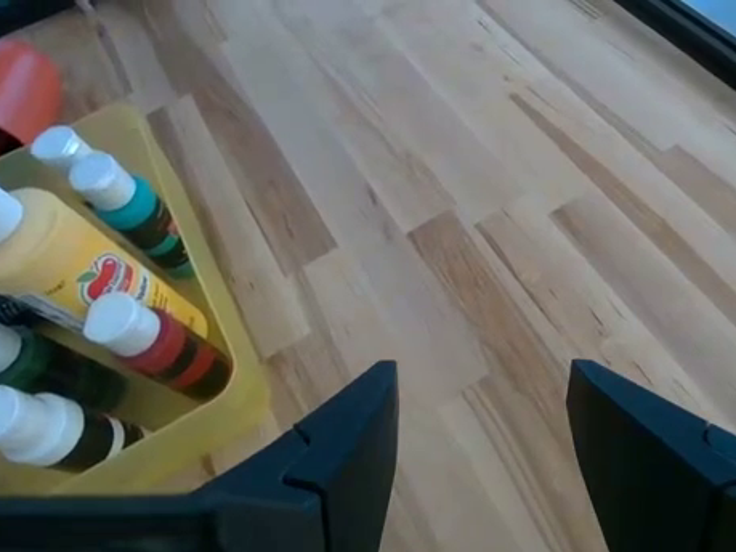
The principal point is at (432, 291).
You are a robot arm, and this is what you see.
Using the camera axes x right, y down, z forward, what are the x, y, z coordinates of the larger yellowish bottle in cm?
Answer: (-18.0, -1.6, 22.6)
